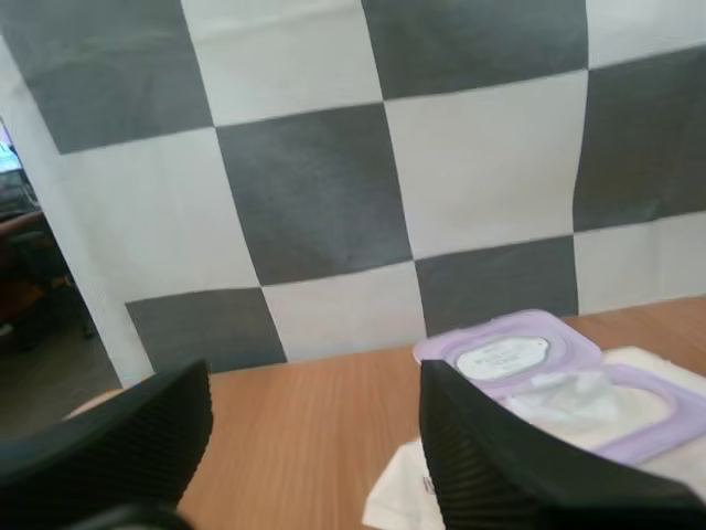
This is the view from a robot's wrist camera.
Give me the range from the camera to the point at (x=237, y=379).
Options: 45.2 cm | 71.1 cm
45.2 cm
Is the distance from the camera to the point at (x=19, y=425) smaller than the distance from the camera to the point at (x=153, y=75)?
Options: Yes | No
No
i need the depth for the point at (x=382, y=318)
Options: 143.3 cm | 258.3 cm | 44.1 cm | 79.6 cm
44.1 cm
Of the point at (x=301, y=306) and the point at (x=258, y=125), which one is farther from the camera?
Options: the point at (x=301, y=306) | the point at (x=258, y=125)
the point at (x=301, y=306)
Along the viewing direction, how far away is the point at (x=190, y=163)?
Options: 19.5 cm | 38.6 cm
38.6 cm
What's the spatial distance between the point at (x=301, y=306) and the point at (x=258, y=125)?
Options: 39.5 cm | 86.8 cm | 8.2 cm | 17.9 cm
17.9 cm
